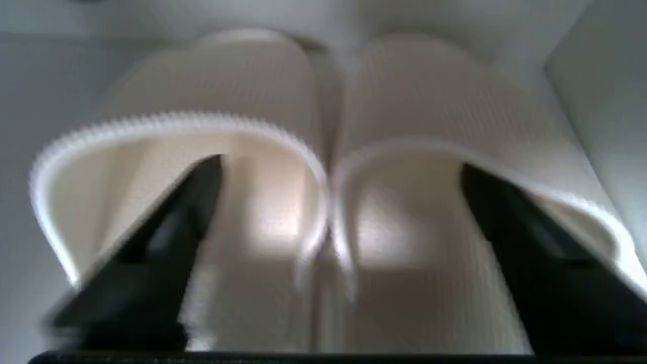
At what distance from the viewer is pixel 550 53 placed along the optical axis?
0.190 m
